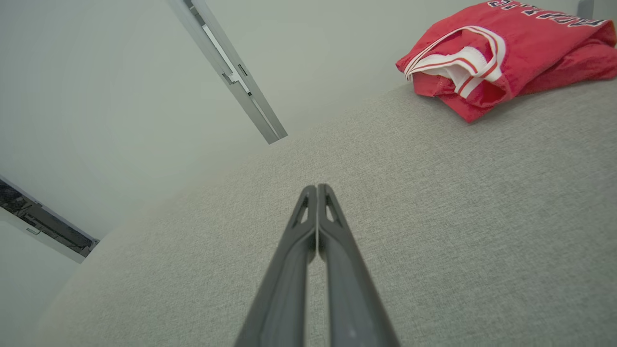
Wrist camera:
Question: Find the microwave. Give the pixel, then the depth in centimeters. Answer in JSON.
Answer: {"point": null, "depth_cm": null}

Question: what is distance of the point at (105,73) to the camera
(Unit: centimeters) Answer in JSON.
Answer: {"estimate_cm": 67.9}

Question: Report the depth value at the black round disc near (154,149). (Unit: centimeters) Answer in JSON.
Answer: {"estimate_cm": null}

Question: Let me know the depth of the point at (463,213). (Unit: centimeters) Answer in JSON.
Answer: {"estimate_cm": 19.1}

